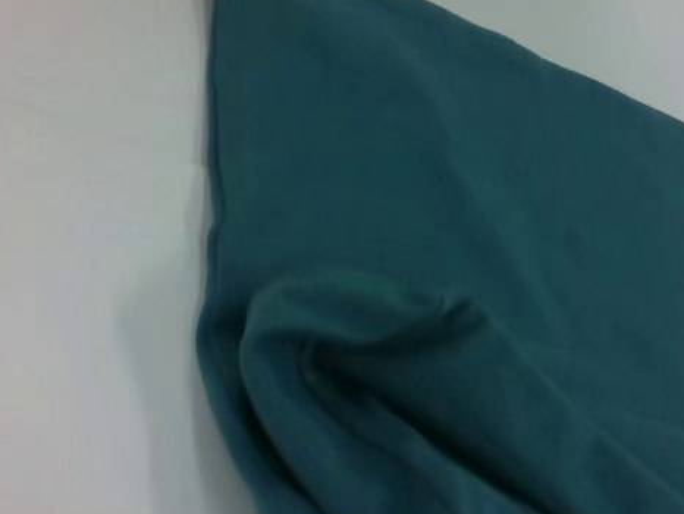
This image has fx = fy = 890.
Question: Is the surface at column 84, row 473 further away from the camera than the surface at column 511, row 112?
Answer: no

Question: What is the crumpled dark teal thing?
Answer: A piece of cloth, maybe a garment.

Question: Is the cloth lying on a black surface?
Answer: No, the surface under it is white or pale grey.

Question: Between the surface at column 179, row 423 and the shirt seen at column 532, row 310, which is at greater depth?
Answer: shirt seen at column 532, row 310

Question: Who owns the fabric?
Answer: The photo doesn't show who owns it.

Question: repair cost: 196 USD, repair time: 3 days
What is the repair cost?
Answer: 196 USD

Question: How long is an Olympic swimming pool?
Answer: 50 metres

